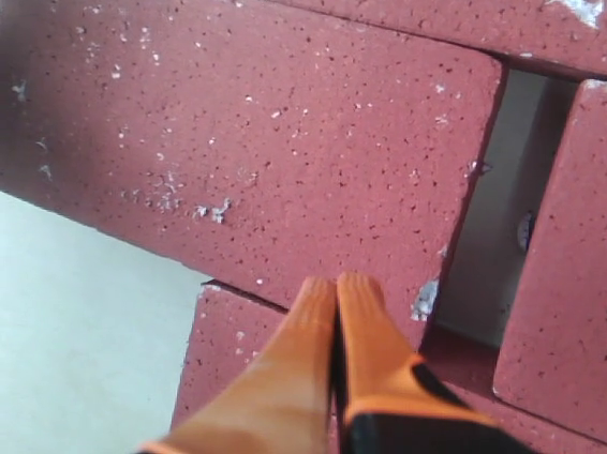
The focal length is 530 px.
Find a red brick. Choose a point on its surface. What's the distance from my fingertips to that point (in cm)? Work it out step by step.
Where the fingertips would meet: at (339, 314), depth ≈ 12.0 cm
Red brick: at (339, 132), depth ≈ 20.8 cm
Ahead = object depth − fingertip depth = 20.8 − 12.0 = 8.8 cm
Right of the fingertips ≈ -0.1 cm
Down from the fingertips ≈ -4.9 cm
Distance = √(ahead² + right² + down²) = √(8.8² + (-0.1)² + (-4.9)²) = 10.1 cm
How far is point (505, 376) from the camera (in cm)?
19.2
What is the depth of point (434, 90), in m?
0.195
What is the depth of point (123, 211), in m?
0.245
